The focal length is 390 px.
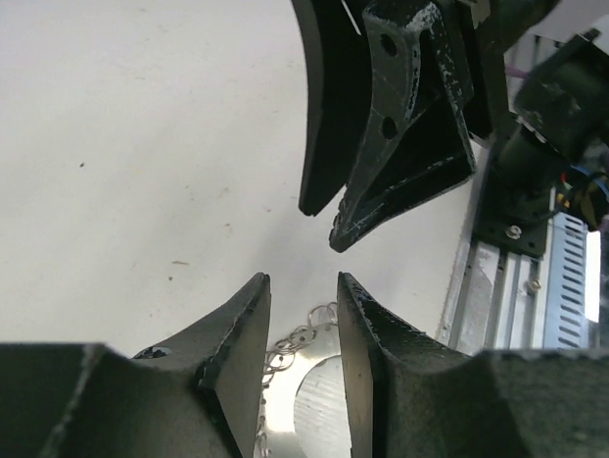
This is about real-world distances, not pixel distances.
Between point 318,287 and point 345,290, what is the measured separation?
22.5cm

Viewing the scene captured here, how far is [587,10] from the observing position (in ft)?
1.74

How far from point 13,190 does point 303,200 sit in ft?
1.08

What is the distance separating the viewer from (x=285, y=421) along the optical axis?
28.3cm

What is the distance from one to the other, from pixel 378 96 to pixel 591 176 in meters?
0.42

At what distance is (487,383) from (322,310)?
0.30 m

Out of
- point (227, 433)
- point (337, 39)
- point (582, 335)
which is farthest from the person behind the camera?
point (582, 335)

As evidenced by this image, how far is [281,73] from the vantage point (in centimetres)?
49.4

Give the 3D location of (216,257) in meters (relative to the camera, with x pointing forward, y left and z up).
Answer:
(0.351, 0.080, -0.026)

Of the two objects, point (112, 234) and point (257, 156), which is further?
point (257, 156)

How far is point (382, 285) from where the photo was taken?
0.35 metres

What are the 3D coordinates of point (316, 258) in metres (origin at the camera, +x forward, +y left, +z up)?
(0.357, -0.011, -0.027)

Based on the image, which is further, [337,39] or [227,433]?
[337,39]

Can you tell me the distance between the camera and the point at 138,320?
1.039ft

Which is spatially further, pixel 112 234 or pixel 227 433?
pixel 112 234

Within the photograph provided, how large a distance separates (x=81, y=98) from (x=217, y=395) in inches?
19.41

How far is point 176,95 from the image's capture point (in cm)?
46.1

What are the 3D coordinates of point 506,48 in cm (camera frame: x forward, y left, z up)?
(15.4, -8.2, 7.3)

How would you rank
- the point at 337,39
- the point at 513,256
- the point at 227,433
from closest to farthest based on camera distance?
the point at 227,433
the point at 337,39
the point at 513,256

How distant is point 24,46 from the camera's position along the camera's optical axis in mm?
492

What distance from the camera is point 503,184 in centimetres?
40.5

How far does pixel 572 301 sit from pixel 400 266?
163 millimetres

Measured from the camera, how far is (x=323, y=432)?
281mm
